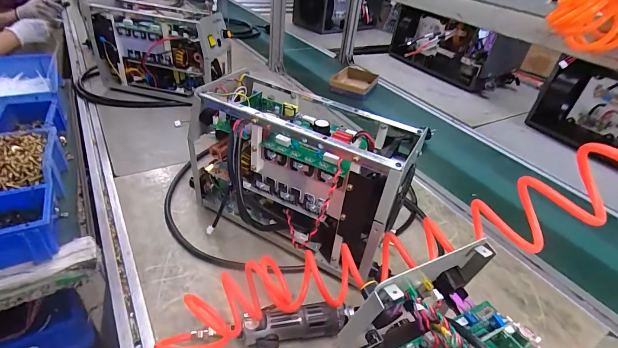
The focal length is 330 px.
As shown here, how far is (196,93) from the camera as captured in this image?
1.660 ft

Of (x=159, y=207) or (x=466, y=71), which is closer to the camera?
(x=159, y=207)

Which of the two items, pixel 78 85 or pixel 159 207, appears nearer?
pixel 159 207

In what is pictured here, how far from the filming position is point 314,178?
1.563 feet

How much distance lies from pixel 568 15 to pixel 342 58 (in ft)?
3.480

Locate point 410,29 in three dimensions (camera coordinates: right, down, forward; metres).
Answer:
(0.466, -0.660, 1.503)

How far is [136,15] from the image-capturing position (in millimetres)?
902

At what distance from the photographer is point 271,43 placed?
4.039ft

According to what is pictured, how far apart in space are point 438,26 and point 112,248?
141.5cm

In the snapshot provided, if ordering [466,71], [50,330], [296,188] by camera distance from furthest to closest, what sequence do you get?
[466,71], [50,330], [296,188]

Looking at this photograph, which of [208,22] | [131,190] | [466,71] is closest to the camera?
[131,190]

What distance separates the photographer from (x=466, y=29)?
1305 millimetres

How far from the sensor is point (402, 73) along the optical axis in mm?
1527

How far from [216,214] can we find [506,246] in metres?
0.556

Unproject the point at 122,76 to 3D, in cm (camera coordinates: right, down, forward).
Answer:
(-57.7, -30.1, 101.5)

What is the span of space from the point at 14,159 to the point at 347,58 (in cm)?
117.3

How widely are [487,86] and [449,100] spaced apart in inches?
5.54

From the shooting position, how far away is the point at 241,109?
483 millimetres

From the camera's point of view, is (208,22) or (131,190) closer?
(131,190)

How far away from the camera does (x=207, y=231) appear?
22.52 inches

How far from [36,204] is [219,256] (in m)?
0.287

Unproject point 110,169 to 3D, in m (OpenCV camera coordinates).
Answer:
(-0.425, -0.009, 0.704)

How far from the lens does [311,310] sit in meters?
0.445
